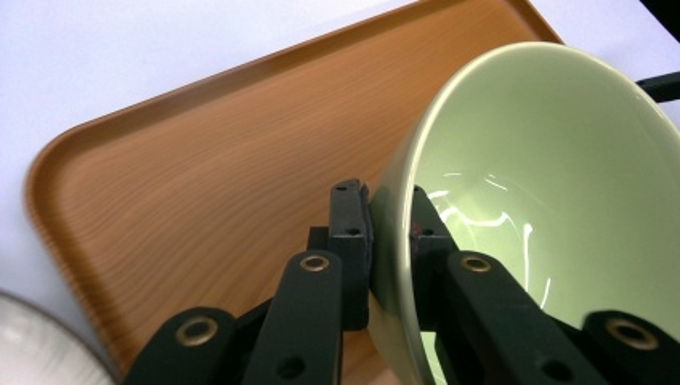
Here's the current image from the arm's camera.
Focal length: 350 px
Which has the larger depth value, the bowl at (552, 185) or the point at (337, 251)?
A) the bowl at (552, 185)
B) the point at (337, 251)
A) the bowl at (552, 185)

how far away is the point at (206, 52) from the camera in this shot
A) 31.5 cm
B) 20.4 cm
B) 20.4 cm

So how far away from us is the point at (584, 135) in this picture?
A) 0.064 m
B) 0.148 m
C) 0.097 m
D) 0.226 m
B) 0.148 m

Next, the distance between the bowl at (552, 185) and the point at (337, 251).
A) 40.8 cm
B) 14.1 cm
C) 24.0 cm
B) 14.1 cm

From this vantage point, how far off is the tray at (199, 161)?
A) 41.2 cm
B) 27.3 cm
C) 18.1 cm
C) 18.1 cm

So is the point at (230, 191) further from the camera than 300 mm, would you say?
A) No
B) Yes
A) No

